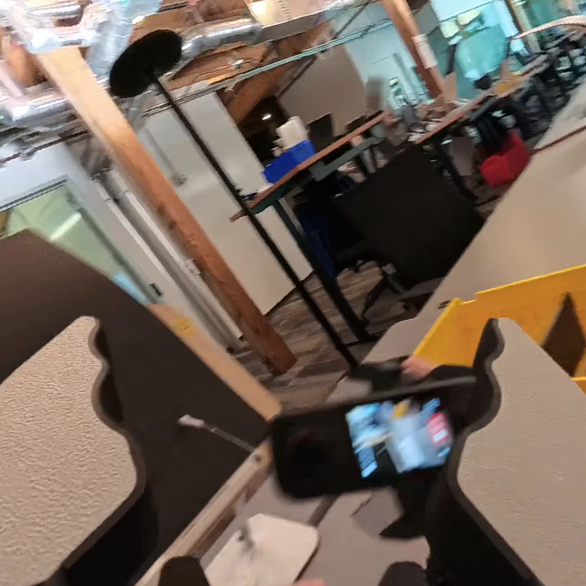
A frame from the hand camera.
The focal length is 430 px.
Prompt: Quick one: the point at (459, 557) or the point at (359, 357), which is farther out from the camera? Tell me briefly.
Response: The point at (359, 357), I'd say.

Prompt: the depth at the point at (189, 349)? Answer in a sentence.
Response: I'd estimate 506 millimeters.

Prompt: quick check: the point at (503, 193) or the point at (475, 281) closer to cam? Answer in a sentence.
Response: It looks like the point at (475, 281) is nearer.

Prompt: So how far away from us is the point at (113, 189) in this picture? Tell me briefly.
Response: About 4876 millimeters from the camera.

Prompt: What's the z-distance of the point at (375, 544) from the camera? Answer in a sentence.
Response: The point at (375, 544) sits about 430 millimeters away.

